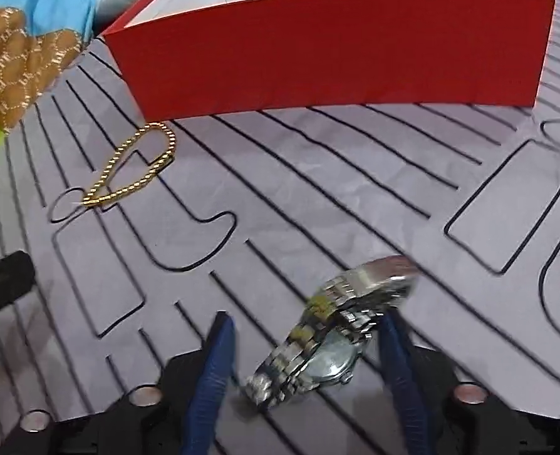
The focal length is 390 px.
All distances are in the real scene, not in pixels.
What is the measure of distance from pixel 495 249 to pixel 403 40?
3.94 inches

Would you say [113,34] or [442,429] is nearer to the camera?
[442,429]

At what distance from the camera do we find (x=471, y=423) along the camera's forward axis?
6.4 cm

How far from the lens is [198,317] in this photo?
0.463 ft

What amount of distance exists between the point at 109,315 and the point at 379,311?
11.0cm

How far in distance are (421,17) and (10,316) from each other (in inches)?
9.54

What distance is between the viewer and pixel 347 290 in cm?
10.1

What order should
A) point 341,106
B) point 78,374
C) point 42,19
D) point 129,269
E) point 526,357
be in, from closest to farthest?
point 526,357
point 78,374
point 129,269
point 341,106
point 42,19

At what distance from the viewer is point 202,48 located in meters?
0.177

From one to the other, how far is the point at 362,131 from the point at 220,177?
70 millimetres

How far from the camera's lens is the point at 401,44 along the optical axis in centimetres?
15.7

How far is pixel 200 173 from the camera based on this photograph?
186mm

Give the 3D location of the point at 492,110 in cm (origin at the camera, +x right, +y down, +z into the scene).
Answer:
(10.6, -6.0, 17.0)

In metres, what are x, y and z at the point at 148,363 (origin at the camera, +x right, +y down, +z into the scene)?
(-0.050, 0.051, 0.134)

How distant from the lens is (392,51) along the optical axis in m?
0.162

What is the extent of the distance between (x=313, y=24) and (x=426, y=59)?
5.5cm

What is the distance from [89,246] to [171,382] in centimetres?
11.6

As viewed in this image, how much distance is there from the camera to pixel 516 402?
0.318 ft

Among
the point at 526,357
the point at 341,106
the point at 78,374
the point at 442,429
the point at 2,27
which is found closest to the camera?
the point at 442,429

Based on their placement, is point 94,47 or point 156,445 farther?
point 94,47

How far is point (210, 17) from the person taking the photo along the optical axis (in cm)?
16.1

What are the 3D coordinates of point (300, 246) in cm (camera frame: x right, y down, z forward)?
(0.8, 0.7, 14.9)

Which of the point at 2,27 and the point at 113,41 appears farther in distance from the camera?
the point at 2,27
